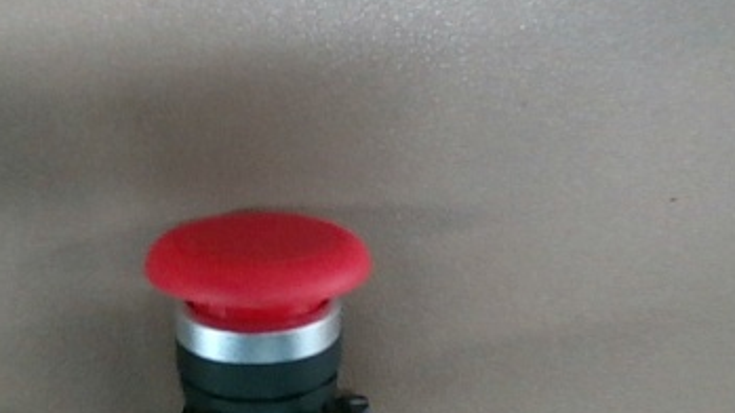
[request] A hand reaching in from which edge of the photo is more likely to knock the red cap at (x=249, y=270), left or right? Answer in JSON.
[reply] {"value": "left"}
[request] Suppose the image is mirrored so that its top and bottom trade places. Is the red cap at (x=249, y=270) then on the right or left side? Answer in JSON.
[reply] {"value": "left"}
